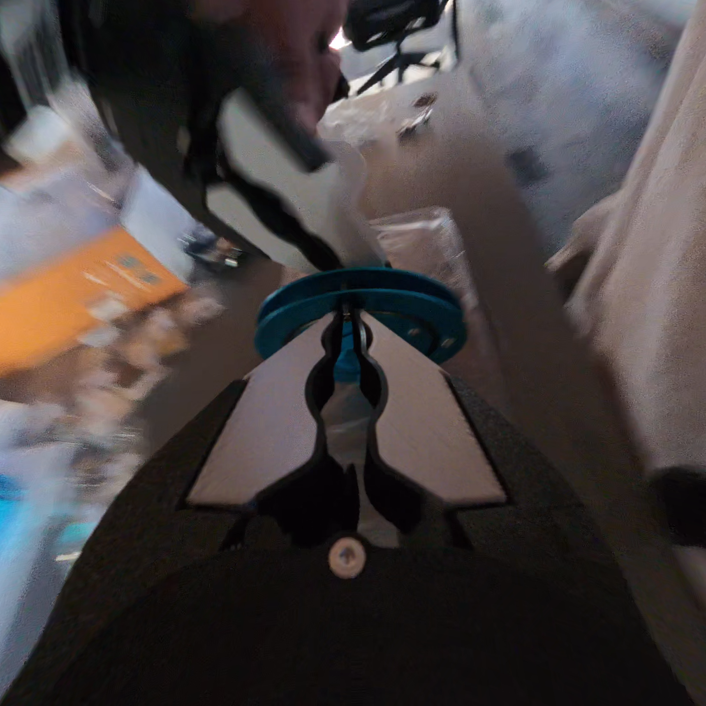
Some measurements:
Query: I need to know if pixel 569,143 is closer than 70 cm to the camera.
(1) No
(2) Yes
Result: 1
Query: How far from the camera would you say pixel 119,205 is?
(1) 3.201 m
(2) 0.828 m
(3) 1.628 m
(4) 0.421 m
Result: 4
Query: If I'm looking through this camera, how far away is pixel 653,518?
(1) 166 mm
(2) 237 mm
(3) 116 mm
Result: 1
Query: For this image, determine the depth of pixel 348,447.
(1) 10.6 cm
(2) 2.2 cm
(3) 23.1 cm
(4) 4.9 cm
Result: 3
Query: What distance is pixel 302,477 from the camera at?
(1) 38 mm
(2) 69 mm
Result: 2
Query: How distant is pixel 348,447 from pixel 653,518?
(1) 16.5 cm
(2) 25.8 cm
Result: 1
